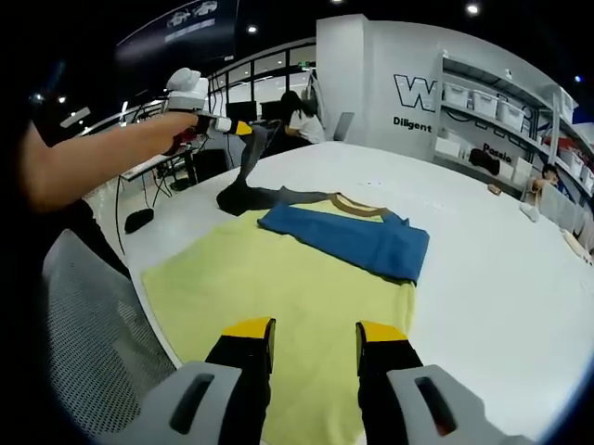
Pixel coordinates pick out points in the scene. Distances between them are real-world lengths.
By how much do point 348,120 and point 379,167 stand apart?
5.140ft

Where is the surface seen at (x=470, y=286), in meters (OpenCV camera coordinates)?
(0.257, 0.086, 0.224)

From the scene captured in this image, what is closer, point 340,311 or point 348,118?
point 340,311

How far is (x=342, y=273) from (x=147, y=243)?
1.306 feet

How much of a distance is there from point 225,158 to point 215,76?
12.503 feet

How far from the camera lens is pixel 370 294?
0.232m

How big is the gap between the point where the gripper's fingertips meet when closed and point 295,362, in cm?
8.6

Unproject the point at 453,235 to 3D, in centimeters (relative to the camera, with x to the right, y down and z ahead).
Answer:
(31.0, 0.7, 33.6)

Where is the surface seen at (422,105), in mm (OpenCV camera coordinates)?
(1454, -1611, 1789)

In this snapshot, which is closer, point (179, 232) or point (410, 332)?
point (410, 332)

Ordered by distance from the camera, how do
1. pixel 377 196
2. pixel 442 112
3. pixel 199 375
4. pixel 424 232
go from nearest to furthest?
pixel 199 375 → pixel 424 232 → pixel 377 196 → pixel 442 112

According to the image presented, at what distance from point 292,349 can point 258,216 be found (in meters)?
0.265

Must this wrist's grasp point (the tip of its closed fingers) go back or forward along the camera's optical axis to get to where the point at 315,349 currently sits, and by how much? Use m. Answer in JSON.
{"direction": "forward", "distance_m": 0.048}

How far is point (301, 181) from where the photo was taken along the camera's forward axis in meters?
0.553

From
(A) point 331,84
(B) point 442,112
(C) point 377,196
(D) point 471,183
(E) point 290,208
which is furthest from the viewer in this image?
(A) point 331,84

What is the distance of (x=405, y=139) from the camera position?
2.168 meters

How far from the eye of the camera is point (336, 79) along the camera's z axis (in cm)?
197.5

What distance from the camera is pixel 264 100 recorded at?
135.81 inches

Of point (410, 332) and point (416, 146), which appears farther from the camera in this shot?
point (416, 146)

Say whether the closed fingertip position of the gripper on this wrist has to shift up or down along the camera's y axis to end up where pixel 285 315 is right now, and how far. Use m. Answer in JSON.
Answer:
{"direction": "down", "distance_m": 0.041}

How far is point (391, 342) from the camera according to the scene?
0.266 feet

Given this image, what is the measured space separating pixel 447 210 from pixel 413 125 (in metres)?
2.297

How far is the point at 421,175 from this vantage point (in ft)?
2.148

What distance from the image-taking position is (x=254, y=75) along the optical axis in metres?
3.200

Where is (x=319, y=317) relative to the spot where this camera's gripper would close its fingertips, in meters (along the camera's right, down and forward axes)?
(0.002, 0.042, 0.081)

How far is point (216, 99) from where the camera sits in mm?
4030

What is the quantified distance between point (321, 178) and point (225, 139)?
2.156 metres
